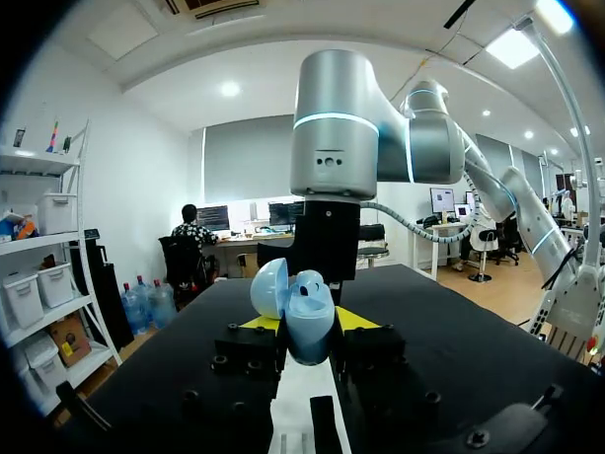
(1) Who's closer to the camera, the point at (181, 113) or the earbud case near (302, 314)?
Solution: earbud case near (302, 314)
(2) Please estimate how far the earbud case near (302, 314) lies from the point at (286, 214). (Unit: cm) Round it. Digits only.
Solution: 267
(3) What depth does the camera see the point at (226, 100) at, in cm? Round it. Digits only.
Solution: 218
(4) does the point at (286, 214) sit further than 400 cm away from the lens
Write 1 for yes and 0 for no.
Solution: 0
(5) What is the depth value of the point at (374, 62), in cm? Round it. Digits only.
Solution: 156
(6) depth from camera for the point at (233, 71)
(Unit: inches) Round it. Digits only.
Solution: 64
